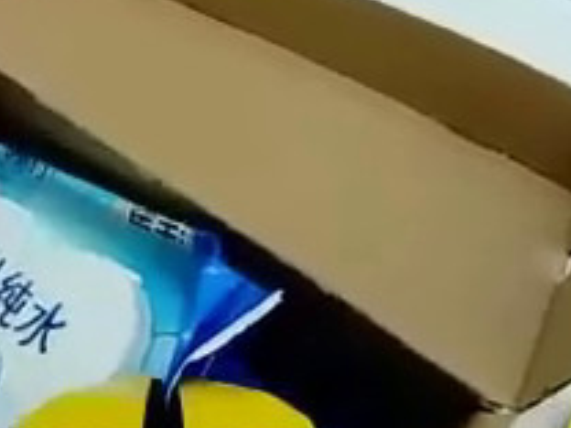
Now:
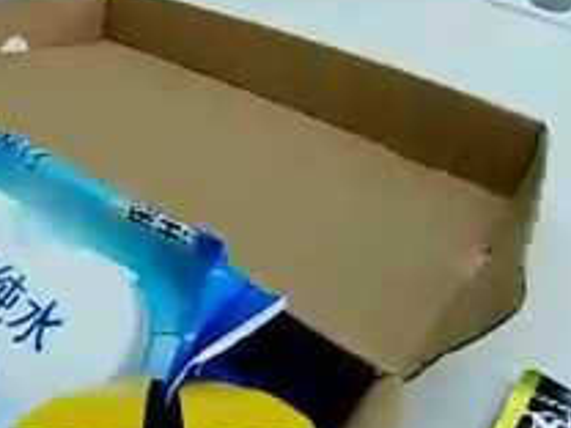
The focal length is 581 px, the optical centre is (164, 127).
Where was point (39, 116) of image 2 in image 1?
[42, 57]
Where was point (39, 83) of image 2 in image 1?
[43, 20]
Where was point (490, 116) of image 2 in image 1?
[562, 97]
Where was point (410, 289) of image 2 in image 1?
[499, 291]
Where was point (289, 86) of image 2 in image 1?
[330, 44]
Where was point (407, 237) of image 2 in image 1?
[483, 226]
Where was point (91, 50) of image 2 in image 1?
out of view
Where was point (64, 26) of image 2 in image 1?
out of view
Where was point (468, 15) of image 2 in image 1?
out of view
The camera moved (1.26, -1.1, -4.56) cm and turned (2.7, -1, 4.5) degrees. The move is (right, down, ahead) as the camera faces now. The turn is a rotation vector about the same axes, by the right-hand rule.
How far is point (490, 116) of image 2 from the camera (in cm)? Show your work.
Same point in image 1: (562, 97)
Lens distortion: too large to triangulate
Depth ≈ 24.0 cm
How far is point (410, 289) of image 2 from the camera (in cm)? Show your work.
Same point in image 1: (499, 291)
Lens distortion: too large to triangulate
Depth ≈ 16.8 cm
